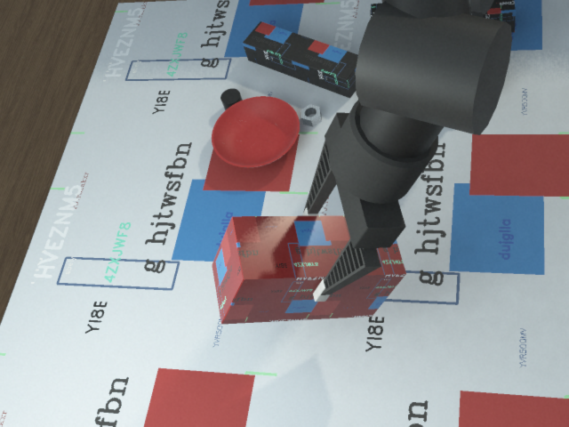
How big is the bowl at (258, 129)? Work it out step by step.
Physical size: about 12.1 cm
Edges: (215, 152), (295, 111)
Size in the image = sqrt((295 - 215)^2 + (152 - 111)^2) = 90 px
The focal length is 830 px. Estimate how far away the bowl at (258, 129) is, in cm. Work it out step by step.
Depth = focal length * physical size / size in the image = 830 * 12.1 / 90 = 111.6 cm
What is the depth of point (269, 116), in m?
1.146
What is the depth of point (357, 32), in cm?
121.2
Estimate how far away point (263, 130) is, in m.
1.139
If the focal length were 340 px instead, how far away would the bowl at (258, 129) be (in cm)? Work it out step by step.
Depth = focal length * physical size / size in the image = 340 * 12.1 / 90 = 45.7 cm
